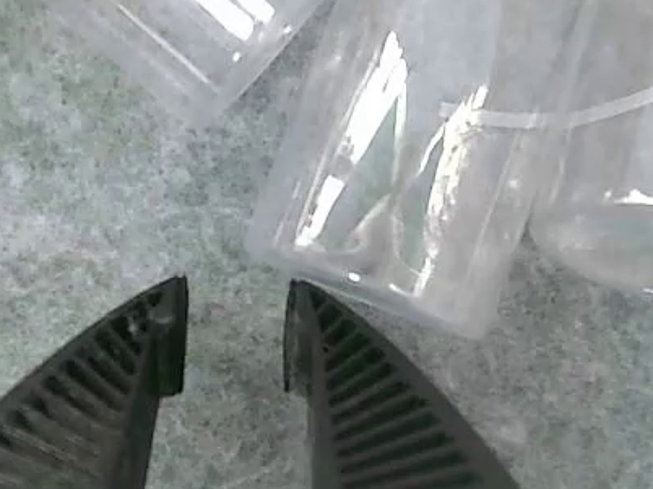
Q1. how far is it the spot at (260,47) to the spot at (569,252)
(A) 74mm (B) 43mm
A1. A

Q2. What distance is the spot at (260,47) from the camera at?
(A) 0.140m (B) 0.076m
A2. A

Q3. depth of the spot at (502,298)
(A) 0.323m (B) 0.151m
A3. B

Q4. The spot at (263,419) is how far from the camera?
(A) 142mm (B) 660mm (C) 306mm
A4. A

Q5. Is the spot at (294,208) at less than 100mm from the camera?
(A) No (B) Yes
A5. A

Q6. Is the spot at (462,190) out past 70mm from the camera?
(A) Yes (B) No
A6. A

